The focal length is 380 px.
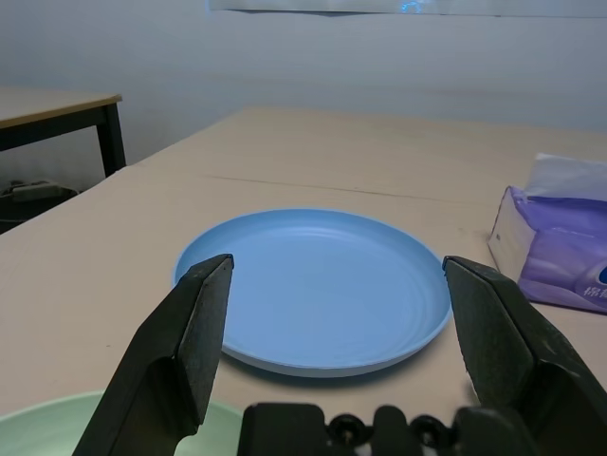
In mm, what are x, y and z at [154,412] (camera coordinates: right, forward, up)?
(-30, 71, -35)

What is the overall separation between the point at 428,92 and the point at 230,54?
71.7 cm

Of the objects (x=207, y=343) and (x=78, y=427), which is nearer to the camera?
(x=207, y=343)

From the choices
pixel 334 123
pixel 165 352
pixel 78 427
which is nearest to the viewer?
pixel 165 352

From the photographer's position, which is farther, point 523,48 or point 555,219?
point 523,48

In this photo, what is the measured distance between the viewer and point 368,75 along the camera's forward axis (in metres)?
1.282

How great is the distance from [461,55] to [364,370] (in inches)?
50.11

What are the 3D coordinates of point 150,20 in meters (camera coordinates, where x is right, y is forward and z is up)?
(-0.575, 1.337, 0.769)

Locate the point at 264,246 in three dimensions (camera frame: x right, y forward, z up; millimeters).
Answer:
(-37, 317, -13)

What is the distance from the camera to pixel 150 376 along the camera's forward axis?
71 mm

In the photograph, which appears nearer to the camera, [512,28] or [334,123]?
[334,123]

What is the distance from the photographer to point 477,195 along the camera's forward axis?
18.73 inches

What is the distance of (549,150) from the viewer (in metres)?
0.710

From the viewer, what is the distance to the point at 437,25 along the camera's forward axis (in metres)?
1.164

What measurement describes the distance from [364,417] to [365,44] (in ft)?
4.209

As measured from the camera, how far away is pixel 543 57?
114.6 cm

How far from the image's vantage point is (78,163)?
5.905 feet

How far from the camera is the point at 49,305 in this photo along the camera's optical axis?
25.0 cm

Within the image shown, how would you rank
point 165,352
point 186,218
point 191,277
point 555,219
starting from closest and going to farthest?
1. point 165,352
2. point 191,277
3. point 555,219
4. point 186,218

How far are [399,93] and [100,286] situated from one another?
1241 millimetres

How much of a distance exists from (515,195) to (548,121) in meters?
1.198

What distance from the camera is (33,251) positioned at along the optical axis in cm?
31.3

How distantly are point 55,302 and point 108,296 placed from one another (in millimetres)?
34
